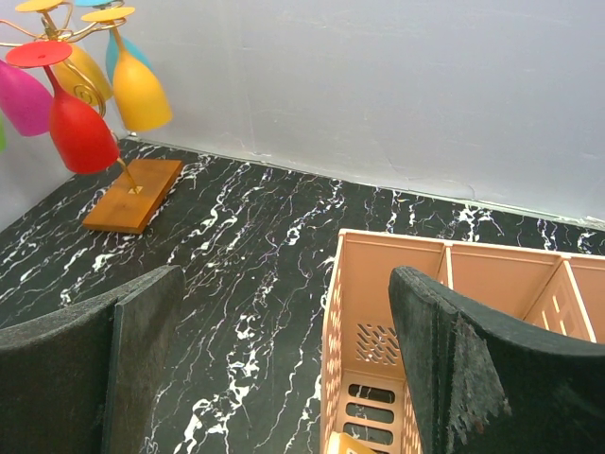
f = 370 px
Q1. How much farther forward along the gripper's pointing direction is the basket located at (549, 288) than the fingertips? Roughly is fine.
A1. 56 millimetres

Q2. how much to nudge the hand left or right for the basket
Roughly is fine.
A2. 193 millimetres right

